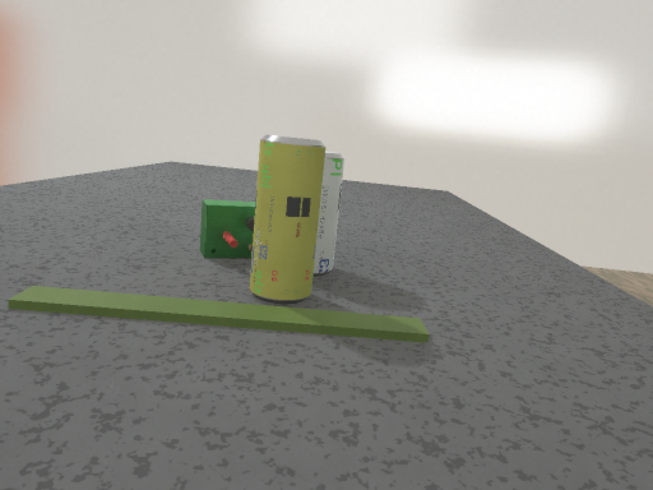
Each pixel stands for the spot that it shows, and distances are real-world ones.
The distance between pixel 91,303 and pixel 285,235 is 0.148 m.
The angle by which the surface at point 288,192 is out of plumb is 0 degrees.
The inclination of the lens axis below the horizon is 13 degrees.
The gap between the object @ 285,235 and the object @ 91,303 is 0.020 m.
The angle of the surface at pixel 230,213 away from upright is 0 degrees.
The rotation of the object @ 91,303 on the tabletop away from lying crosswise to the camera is 2 degrees.
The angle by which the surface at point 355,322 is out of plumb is 89 degrees.
